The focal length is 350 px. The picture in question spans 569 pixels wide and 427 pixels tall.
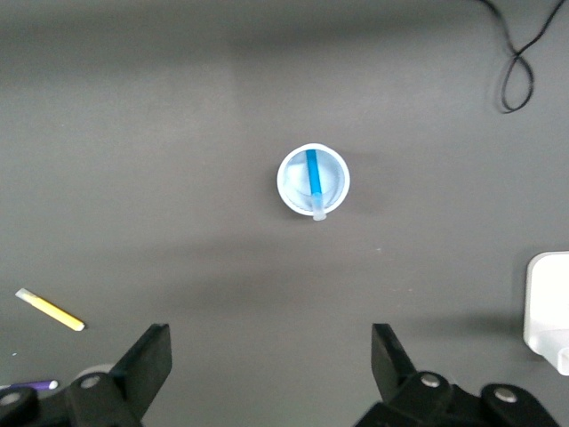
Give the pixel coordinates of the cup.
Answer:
(289, 183)

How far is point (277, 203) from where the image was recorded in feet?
1.80

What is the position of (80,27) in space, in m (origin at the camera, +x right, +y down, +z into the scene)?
(-0.315, -0.286, 0.520)

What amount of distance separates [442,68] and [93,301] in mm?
693

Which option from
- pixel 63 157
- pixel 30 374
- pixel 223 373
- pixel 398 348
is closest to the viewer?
pixel 398 348

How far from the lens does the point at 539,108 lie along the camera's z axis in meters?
0.48

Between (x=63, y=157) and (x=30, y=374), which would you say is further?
(x=30, y=374)

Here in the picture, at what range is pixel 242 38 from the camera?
502 mm

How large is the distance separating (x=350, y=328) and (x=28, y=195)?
0.60m

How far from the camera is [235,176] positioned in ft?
1.79

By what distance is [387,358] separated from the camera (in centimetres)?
12.3

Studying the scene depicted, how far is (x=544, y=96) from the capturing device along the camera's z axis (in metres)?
0.48

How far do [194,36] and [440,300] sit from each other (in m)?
0.56

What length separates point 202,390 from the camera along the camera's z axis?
64.1 cm

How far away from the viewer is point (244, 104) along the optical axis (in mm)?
522

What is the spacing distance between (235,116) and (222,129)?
2.8 cm

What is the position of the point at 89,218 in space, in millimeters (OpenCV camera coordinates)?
(-339, 6, 587)

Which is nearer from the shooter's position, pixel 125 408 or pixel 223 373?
pixel 125 408
